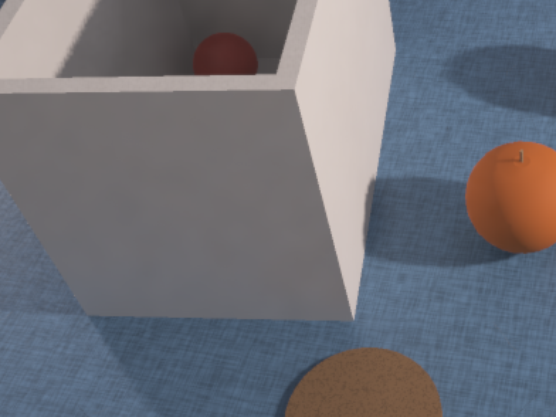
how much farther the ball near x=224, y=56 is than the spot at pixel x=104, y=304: 0.10 m
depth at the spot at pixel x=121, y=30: 0.71 m
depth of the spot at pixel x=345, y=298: 0.62 m
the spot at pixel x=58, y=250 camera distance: 0.63 m
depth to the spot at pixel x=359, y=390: 0.59 m
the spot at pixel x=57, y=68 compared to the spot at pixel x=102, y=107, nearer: The spot at pixel x=102, y=107
